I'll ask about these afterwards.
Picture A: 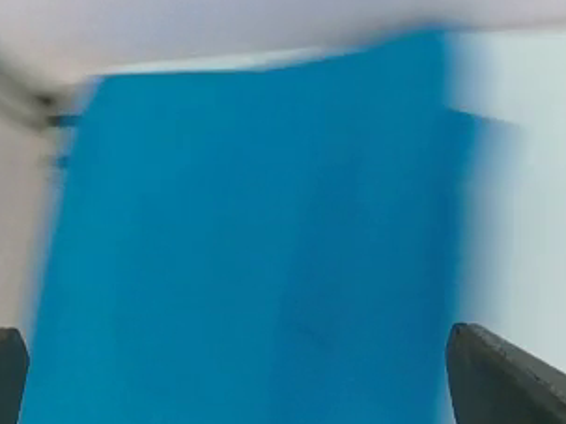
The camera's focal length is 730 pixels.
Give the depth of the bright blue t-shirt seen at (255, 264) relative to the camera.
359 mm
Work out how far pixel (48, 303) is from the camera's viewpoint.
413 mm
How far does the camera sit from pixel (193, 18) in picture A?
374 mm
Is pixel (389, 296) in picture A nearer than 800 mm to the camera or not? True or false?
true
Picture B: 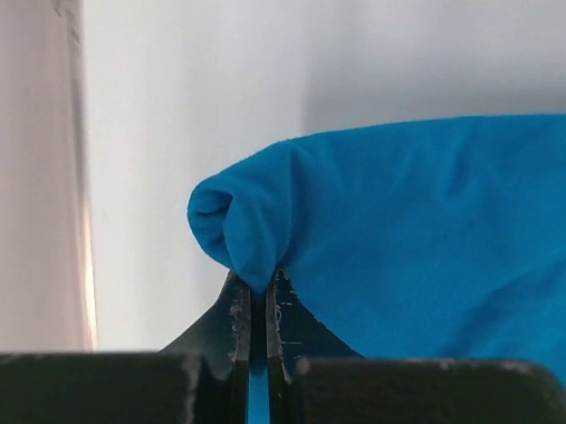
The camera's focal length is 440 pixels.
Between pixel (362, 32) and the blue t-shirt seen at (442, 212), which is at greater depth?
pixel (362, 32)
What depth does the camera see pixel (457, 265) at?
173 mm
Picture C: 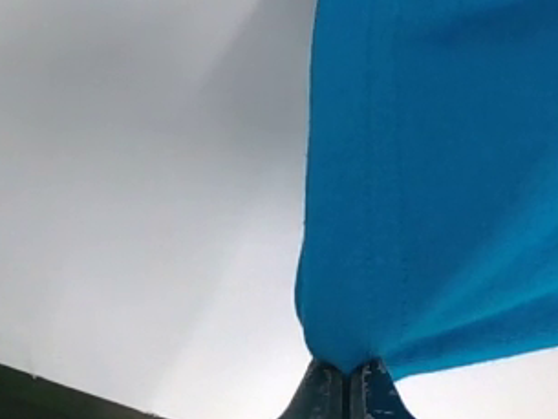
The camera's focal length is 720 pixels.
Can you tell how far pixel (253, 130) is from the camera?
194 mm
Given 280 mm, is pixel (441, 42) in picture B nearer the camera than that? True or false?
true
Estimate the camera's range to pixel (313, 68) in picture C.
184 mm
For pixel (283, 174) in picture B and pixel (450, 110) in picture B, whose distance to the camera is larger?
pixel (450, 110) in picture B
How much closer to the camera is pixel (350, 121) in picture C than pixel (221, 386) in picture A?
161 mm
